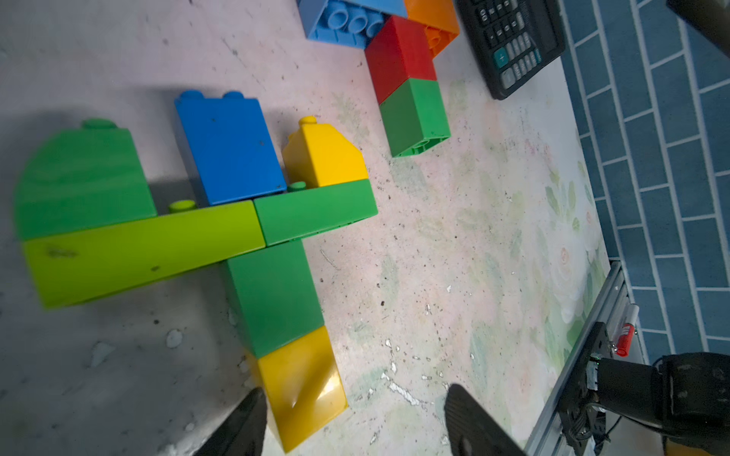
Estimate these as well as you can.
Q: Sideways adjustment for the black calculator seen at (513, 29)?
1. 178mm left 2. 178mm right
A: 2
Q: Can you confirm the jaws are lined up with the blue brick seen at (229, 154) to within 40mm?
1. Yes 2. No
A: 2
Q: What's the depth of the yellow brick seen at (323, 160) in this frame?
1. 74mm 2. 125mm
A: 2
Q: Before grasping the green square lego brick seen at (411, 111), what lateral and vertical alignment move is needed?
1. 37mm right, 85mm down 2. 37mm left, 85mm down 3. 37mm left, 85mm up 4. 37mm right, 85mm up
A: 4
Q: Would the gripper still be short of the black calculator seen at (513, 29) after advancing 700mm in the direction it points?
1. No 2. Yes
A: 1
